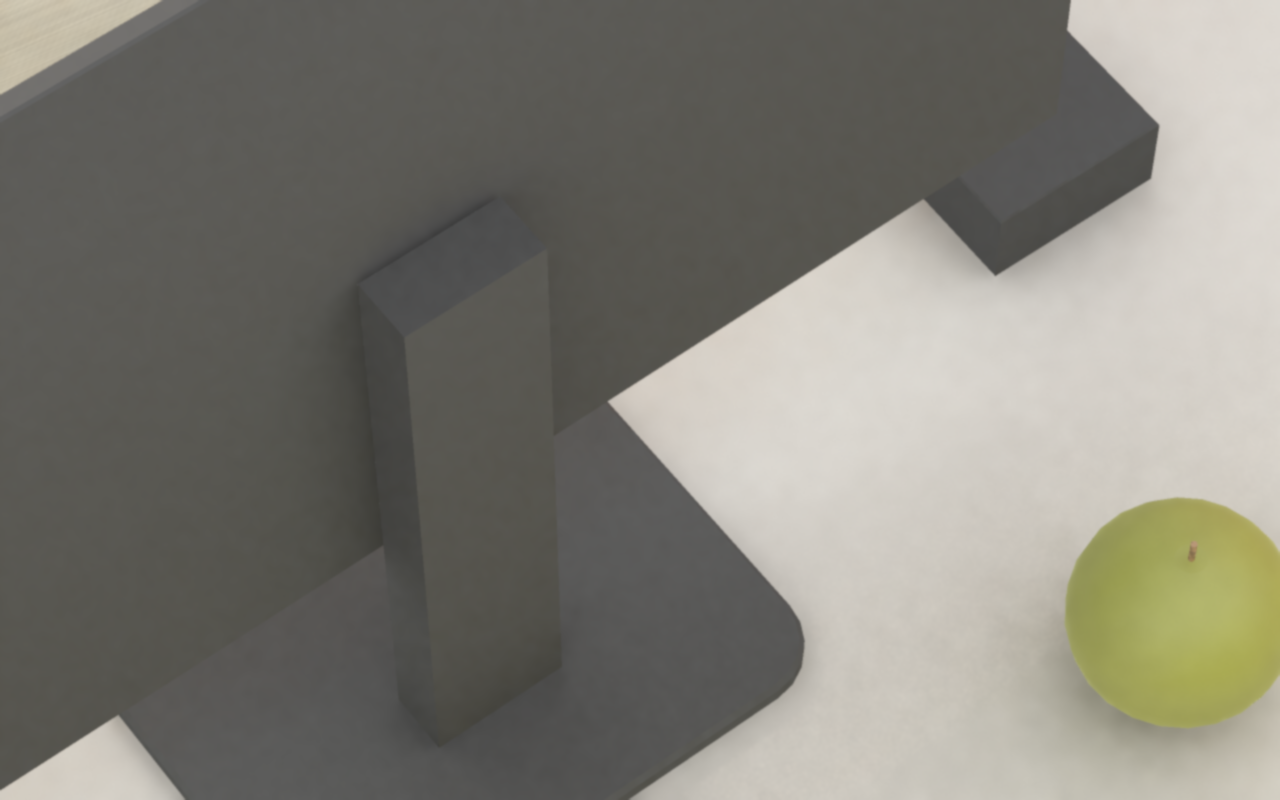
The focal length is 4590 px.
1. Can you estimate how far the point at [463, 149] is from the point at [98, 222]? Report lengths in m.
0.15 metres
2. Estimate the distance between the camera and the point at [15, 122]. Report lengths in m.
1.25 metres
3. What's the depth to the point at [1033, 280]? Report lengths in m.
1.77 metres
